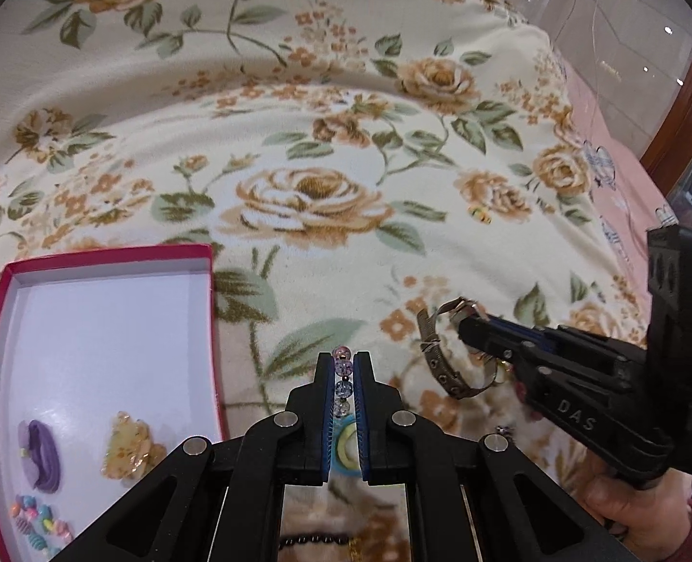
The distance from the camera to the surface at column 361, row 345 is 209 mm.
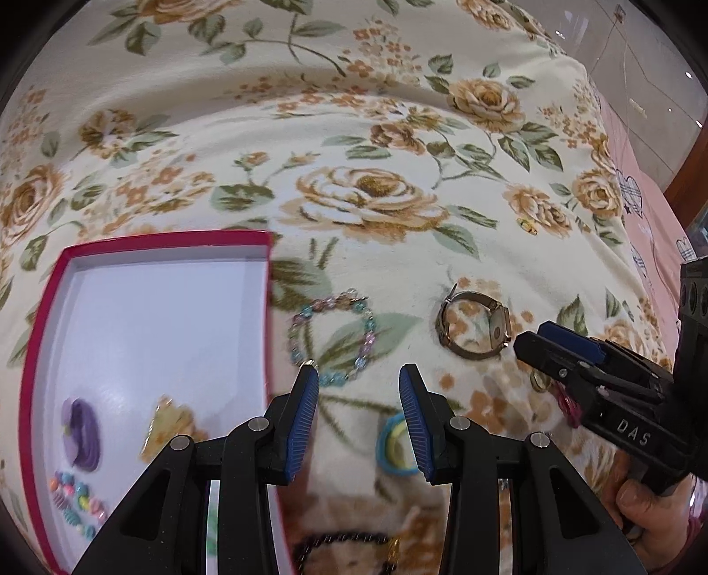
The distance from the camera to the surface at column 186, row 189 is 225 mm.
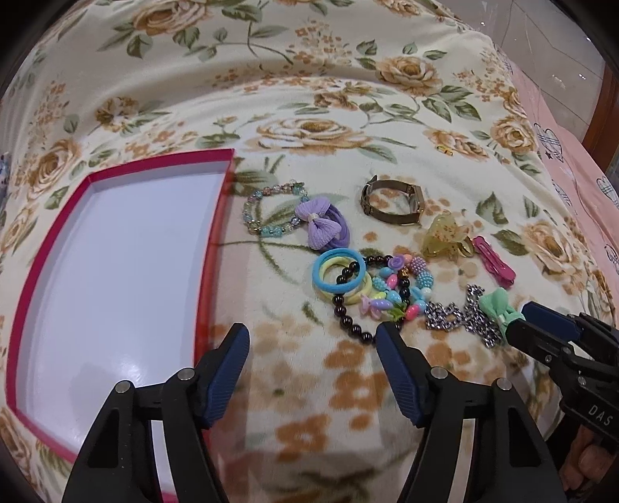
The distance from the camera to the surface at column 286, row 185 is 221 mm.
